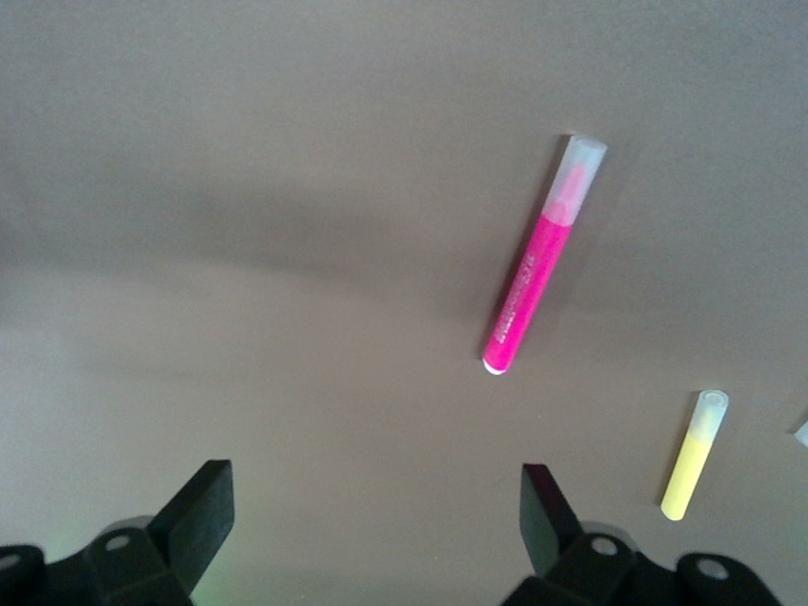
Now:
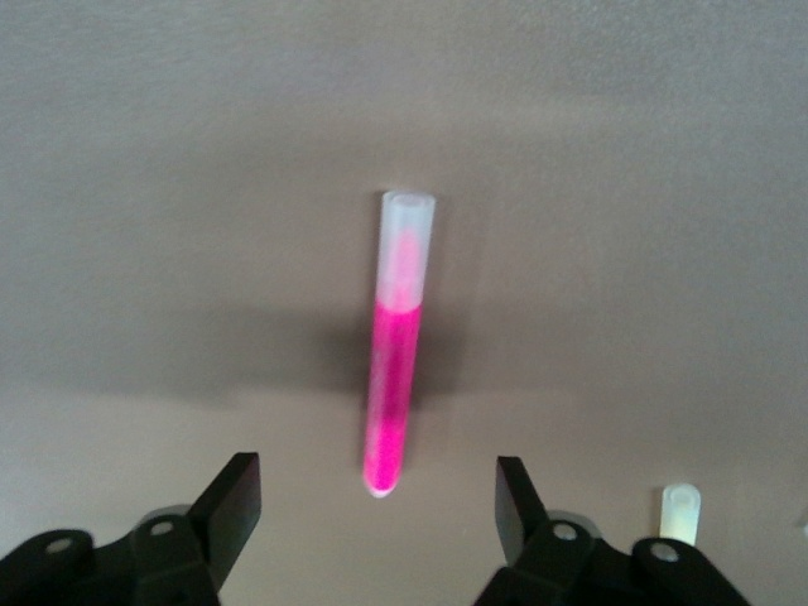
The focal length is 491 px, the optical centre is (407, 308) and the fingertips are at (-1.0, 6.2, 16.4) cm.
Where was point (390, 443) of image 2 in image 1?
[514, 333]
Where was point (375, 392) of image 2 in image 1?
[520, 288]
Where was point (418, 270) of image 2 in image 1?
[580, 196]
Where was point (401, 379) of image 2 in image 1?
[540, 281]
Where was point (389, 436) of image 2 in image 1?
[516, 327]
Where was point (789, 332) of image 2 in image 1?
out of view
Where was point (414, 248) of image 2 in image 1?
[583, 178]
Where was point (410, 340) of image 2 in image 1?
[558, 249]
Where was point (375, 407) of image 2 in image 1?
[516, 300]
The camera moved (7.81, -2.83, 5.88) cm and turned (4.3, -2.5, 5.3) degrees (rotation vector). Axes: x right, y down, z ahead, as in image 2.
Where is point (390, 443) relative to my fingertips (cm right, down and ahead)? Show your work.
Match in image 1: (514, 333)
Lens distortion: small
Without the rotation = (514, 333) rotated by (-4.3, 2.5, -5.3) degrees = (541, 359)
Parallax in x = 541 - 390 = 151 px
Pixels from centre = 541 - 407 = 134 px
Depth = (focal length · move right - pixels from centre · move ahead) / parallax = (491 · 7.81 - 134 · 5.88) / 151 = (3834.71 - 787.92) / 151 = 3046.79 / 151 = 20.2 cm
Right of the camera = (x - centre x) · depth / focal length = (390 - 407) · 20.2 / 491 = -0.7 cm
Down from the camera = (y - centre y) · depth / focal length = (443 - 308) · 20.2 / 491 = 5.6 cm
From the fingertips = (right, down, depth) - fingertips = (-0.7, 5.6, 20.2) - (-1.0, 6.2, 16.4) = (0.3, -0.6, 3.8) cm
Between the fingers? no
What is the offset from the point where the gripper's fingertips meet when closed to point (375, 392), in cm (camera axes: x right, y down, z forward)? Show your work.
Match in image 1: (520, 288)
Lens distortion: small
Without the rotation = (520, 288) rotated by (-4.3, 2.5, -5.3) degrees = (542, 313)
Parallax in x = 542 - 375 = 167 px
Pixels from centre = 542 - 407 = 135 px
Depth = (focal length · move right - pixels from centre · move ahead) / parallax = (491 · 7.81 - 135 · 5.88) / 167 = (3834.71 - 793.8) / 167 = 3040.91 / 167 = 18.2 cm
Right of the camera = (x - centre x) · depth / focal length = (375 - 407) · 18.2 / 491 = -1.2 cm
Down from the camera = (y - centre y) · depth / focal length = (392 - 308) · 18.2 / 491 = 3.1 cm
From the fingertips = (right, down, depth) - fingertips = (-1.2, 3.1, 18.2) - (-1.0, 6.2, 16.4) = (-0.2, -3.1, 1.8) cm
Between the fingers? no
